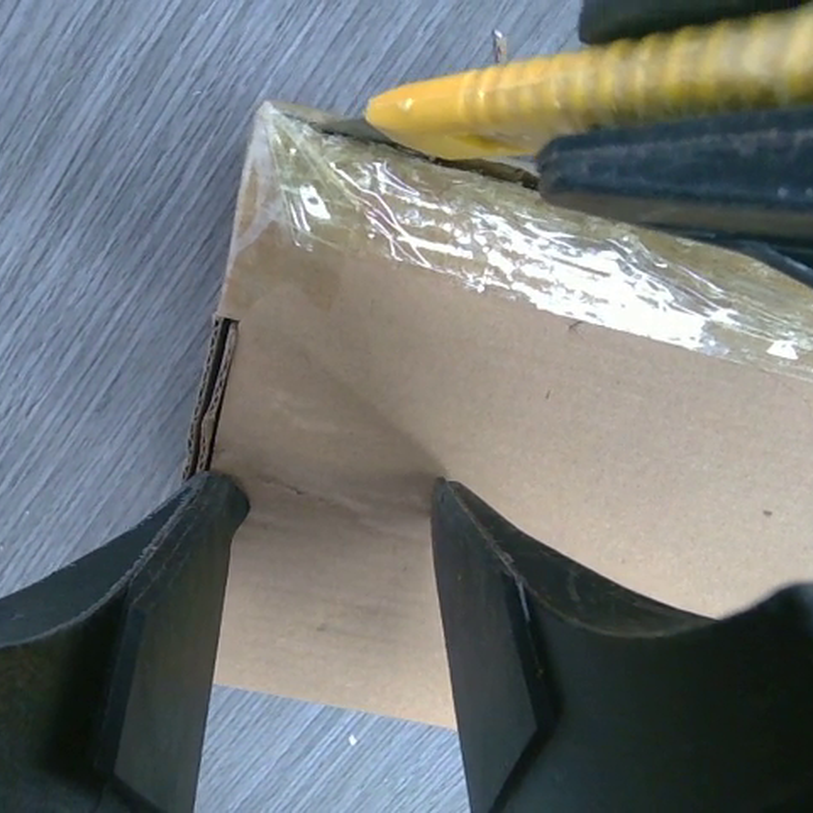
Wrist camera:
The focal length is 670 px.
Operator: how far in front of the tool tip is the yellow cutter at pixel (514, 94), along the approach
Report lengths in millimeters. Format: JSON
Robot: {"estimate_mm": 6}
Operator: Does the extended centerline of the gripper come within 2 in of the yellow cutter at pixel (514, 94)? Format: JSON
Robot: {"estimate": false}
